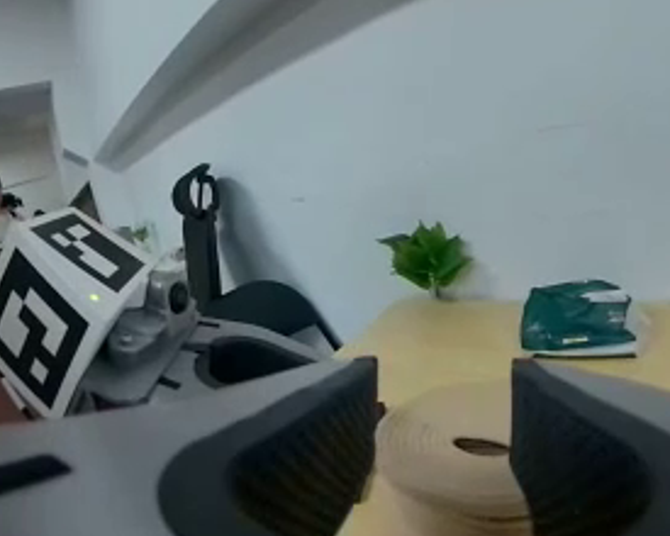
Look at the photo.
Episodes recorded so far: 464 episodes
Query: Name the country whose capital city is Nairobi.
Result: Kenya
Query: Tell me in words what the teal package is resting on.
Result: the light wooden table
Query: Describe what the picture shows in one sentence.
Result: A gripper's dark fingers reach toward a round beige object on a light wooden surface, with other items near a pale wall and black-and-white markers off to the left.
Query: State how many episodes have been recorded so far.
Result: So far, 464 episodes have been recorded.
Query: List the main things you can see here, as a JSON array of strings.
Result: ["gripper fingers", "green plant", "teal package", "round beige coiled object", "light wooden table", "black-and-white marker patterns", "pale wall"]
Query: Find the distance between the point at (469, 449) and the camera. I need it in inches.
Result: 13.4
